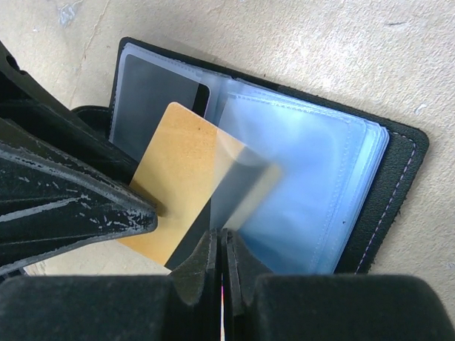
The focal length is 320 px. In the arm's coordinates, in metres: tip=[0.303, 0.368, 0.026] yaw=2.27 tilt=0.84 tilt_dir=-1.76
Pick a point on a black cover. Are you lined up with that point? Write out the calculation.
Black cover: pixel (407, 146)
Going straight down, the gripper lands at: (239, 236)
Offset right in the image ≈ 0.072 m
Offset up in the image ≈ 0.047 m
Image right, in the arm's axes = (cos(yaw), sin(yaw)) = (cos(2.27), sin(2.27)) = (-0.644, 0.765)
Image up, in the arm's axes = (-sin(yaw), cos(yaw)) = (-0.765, -0.644)
Move = offset right × image right + offset up × image up = 0.072 × (-0.644, 0.765) + 0.047 × (-0.765, -0.644) = (-0.082, 0.025) m
Goal = tip + move = (0.303, 0.368) + (-0.082, 0.025) = (0.221, 0.393) m
Distance to move = √((-0.082)² + 0.025²) = 0.086 m
Lined up (within 0.02 m)? 0.086 ≥ 0.02, so no
